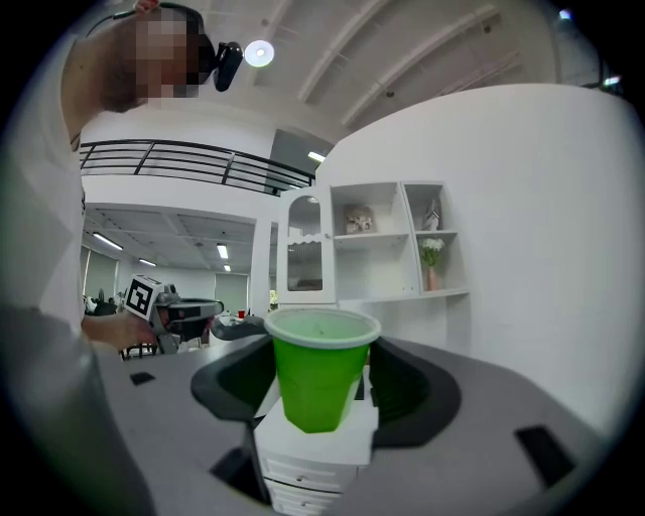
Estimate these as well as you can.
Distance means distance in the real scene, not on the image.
How far is the spot at pixel column 350, row 174 to the spot at pixel column 328, row 146?

Around 241 cm

Which is nearer in depth, the spot at pixel column 328, row 146 or the spot at pixel column 217, row 209?

The spot at pixel column 217, row 209

Give me the range from the camera to the spot at pixel column 462, row 302.

Around 65 cm

How far does the camera sit from the spot at pixel column 350, row 174?

Around 166 cm

which one is more distant the spot at pixel column 319, row 327 or the spot at pixel column 234, row 180

The spot at pixel column 234, row 180

